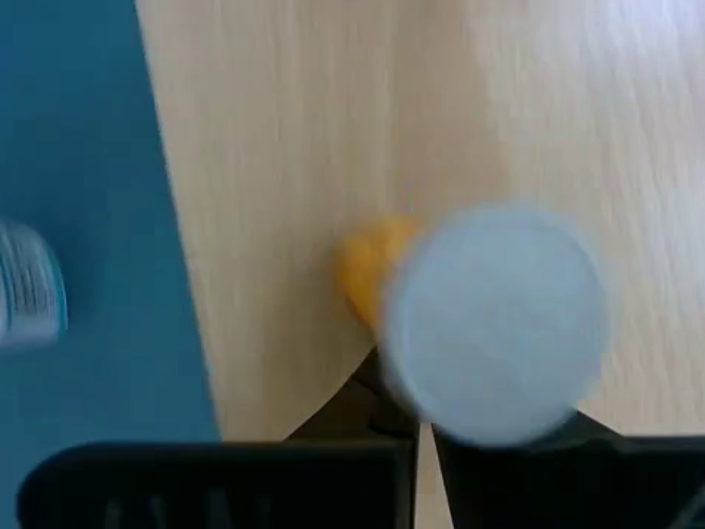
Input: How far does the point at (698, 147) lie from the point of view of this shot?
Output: 134 millimeters.
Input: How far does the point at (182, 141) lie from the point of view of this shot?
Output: 110 millimeters.
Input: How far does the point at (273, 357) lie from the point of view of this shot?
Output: 108 millimeters.
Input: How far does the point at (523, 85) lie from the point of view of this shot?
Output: 126 millimeters.
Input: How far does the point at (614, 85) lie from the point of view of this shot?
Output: 131 millimeters.
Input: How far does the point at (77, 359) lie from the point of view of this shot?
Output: 236 millimeters.
